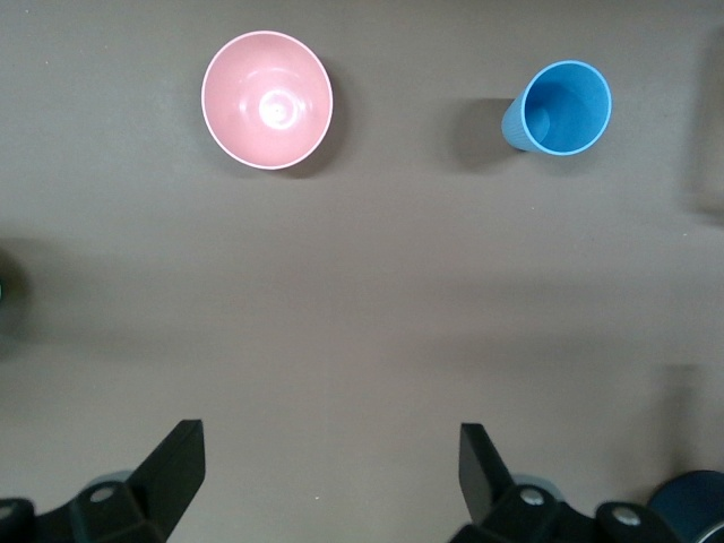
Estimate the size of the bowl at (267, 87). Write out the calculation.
Physical size ~ 13.7 cm
Edges: (266, 31), (266, 169)
Size in the image = 169 - 31 = 138 px
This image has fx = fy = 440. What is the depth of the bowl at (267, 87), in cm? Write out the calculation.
Distance from the camera = focal length * physical size / size in the image = 440 * 13.7 / 138 = 43.7 cm
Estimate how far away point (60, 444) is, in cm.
58.5
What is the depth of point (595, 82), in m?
0.397
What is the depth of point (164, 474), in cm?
12.0
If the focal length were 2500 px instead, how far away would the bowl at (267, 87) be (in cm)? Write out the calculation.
Distance from the camera = focal length * physical size / size in the image = 2500 * 13.7 / 138 = 248.2 cm
